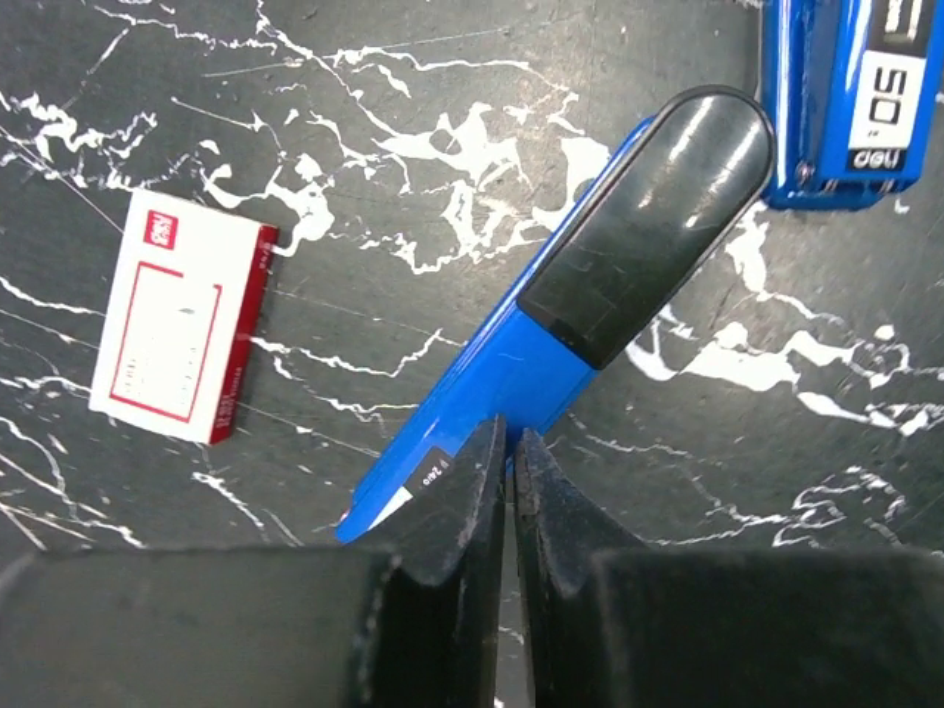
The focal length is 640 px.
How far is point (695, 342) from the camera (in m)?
0.186
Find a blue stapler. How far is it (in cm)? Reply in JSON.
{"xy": [683, 177], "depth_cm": 12.8}
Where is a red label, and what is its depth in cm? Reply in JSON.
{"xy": [162, 224], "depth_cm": 18.1}
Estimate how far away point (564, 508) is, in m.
0.094
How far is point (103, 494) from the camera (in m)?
0.206
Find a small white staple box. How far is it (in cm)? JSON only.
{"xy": [196, 251], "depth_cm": 18.2}
